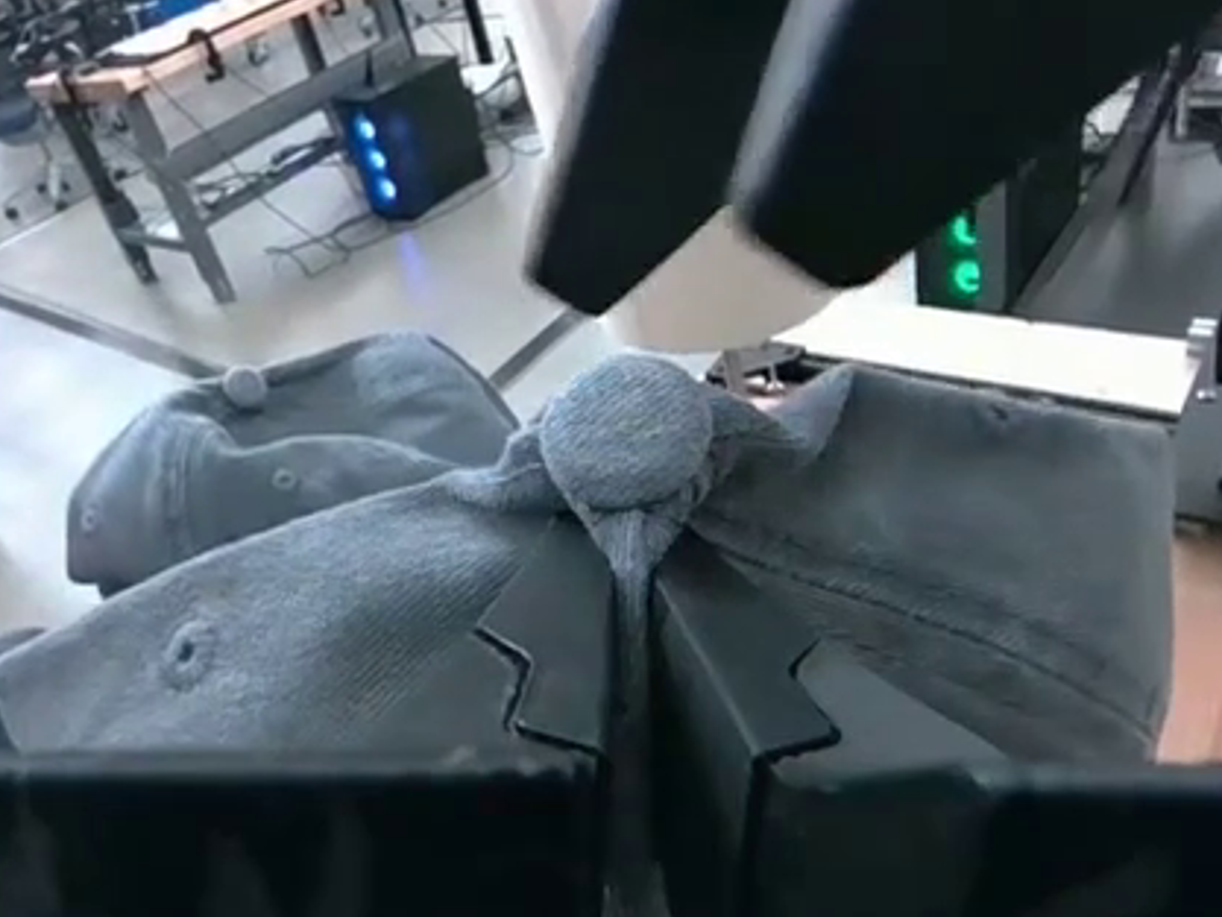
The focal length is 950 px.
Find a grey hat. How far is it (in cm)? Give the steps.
Pixel: (332, 429)
Endpoints: (70, 517), (479, 375)
Size in the image = sqrt((479 - 70)^2 + (517 - 375)^2) = 433 px
Real size ≈ 14.6 cm
Distance from the camera = focal length * real size / size in the image = 950 * 14.6 / 433 = 32.0 cm
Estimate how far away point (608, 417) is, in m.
0.104
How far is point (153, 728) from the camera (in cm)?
11.9
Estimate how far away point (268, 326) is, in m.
3.201
